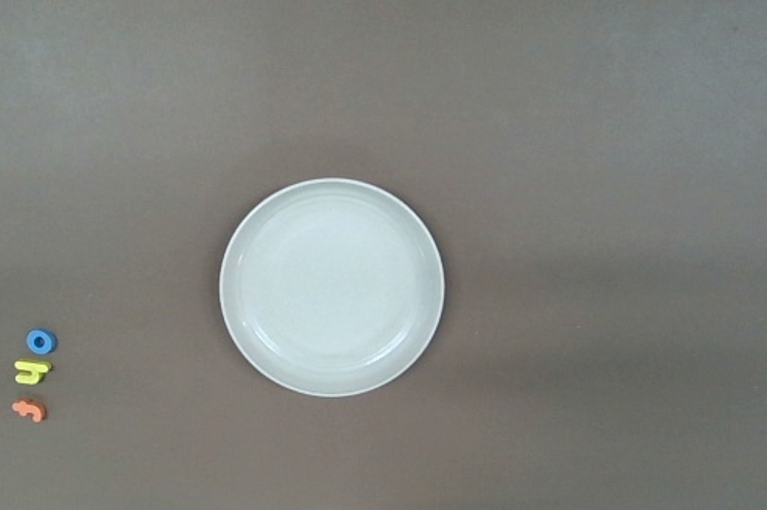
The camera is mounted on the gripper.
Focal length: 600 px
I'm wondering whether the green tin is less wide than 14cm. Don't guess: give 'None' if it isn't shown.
None
